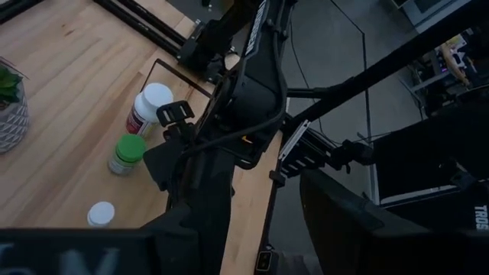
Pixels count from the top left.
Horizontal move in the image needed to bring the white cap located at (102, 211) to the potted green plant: left.
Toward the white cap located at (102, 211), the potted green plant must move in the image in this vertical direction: down.
